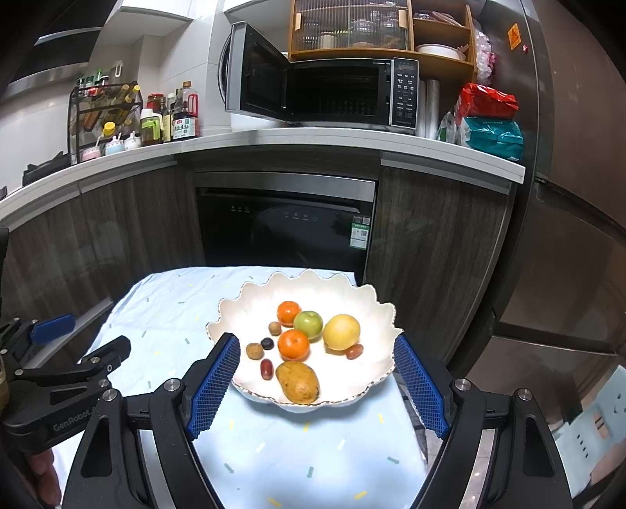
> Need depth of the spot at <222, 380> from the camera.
9.1 cm
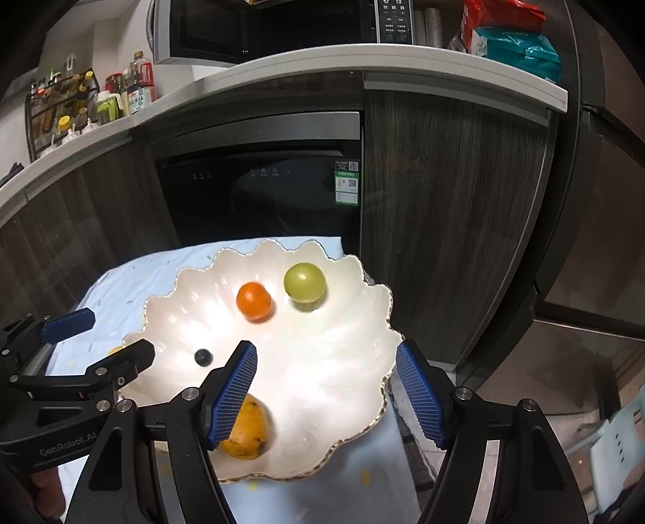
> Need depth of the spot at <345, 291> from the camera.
27.7 cm
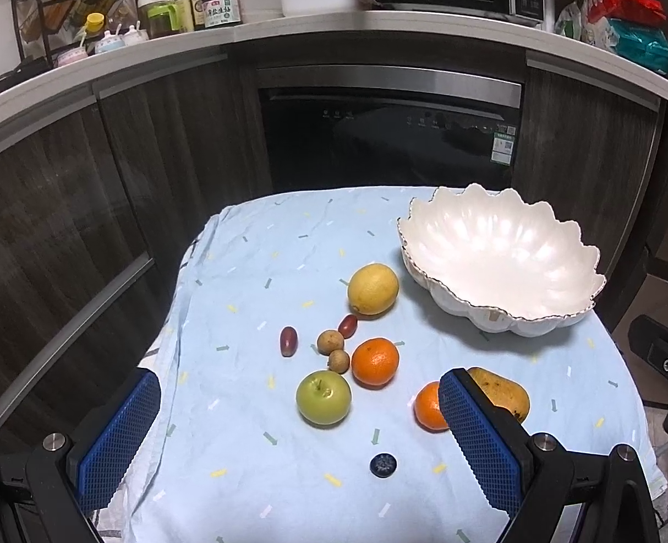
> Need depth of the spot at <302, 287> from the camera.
42.6 cm
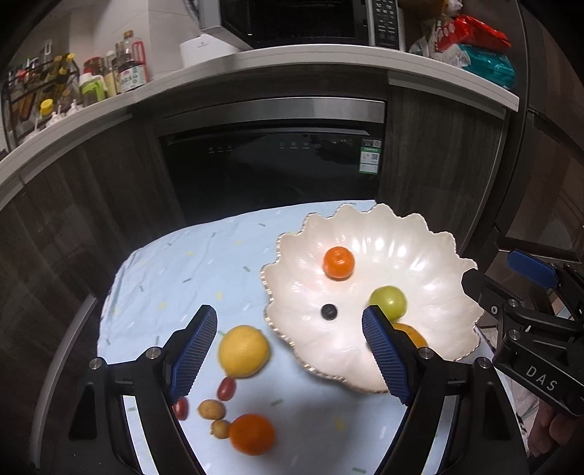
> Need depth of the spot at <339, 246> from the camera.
31.5 cm
